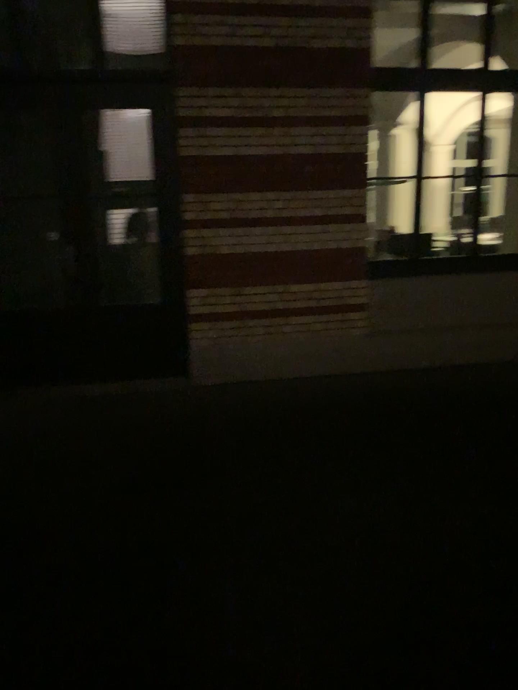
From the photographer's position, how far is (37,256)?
15.4 ft

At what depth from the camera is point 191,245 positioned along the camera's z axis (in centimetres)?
468

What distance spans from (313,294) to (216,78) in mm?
1876

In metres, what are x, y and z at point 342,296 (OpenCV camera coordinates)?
(0.73, -0.35, 4.95)

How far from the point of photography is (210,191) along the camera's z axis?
459 centimetres

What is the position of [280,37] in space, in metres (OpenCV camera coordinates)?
(0.17, -2.31, 4.40)

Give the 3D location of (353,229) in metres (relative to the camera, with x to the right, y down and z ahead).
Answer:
(0.81, -0.91, 4.82)

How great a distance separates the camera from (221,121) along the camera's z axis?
448cm

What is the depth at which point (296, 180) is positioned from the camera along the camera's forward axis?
466 centimetres

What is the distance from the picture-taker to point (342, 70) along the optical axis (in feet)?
14.8

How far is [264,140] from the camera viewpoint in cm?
455

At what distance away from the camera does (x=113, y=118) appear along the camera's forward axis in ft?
14.9

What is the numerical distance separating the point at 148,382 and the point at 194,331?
603mm

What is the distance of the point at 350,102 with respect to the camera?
4574mm
